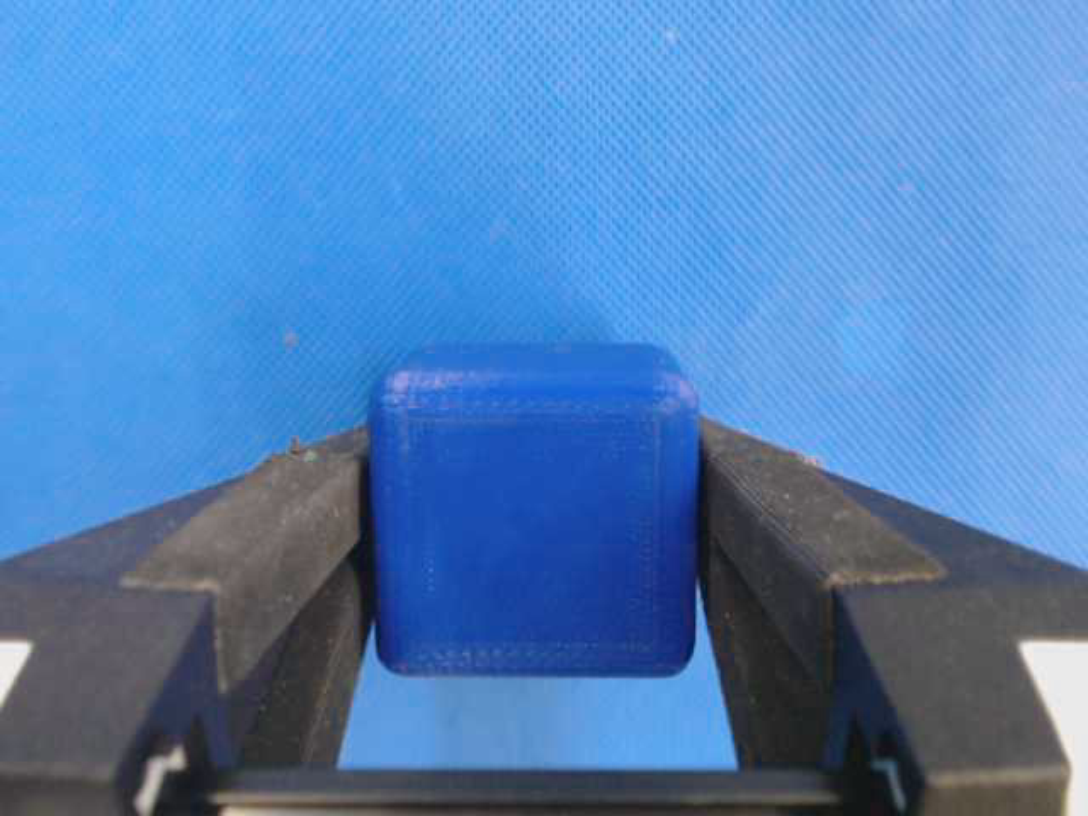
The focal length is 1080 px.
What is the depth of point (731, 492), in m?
0.127
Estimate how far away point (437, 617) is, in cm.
13.3
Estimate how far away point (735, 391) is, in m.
0.171
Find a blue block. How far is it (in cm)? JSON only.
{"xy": [532, 505], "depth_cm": 13.1}
